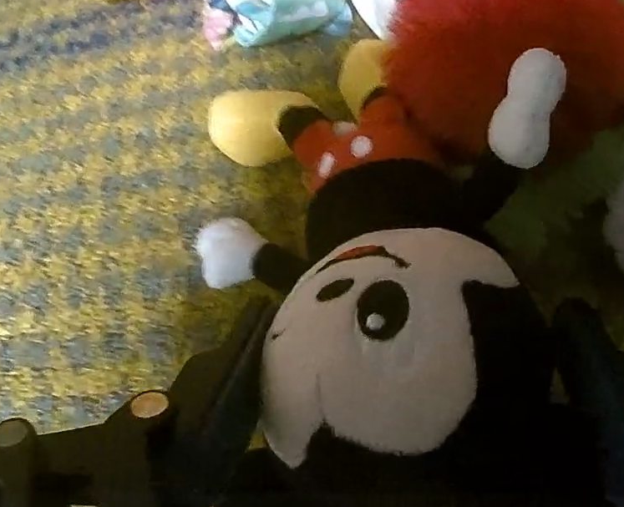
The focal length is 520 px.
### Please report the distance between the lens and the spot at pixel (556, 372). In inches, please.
The camera is 3.8 inches from the spot at pixel (556, 372).

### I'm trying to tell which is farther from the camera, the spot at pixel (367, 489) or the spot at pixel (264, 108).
I'd go with the spot at pixel (264, 108).

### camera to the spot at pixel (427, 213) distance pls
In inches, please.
The depth is 4.7 inches.

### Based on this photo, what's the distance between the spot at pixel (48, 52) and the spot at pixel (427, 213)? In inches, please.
Approximately 8.5 inches.

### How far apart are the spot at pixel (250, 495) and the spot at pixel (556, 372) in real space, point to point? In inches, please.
That's roughly 2.6 inches.

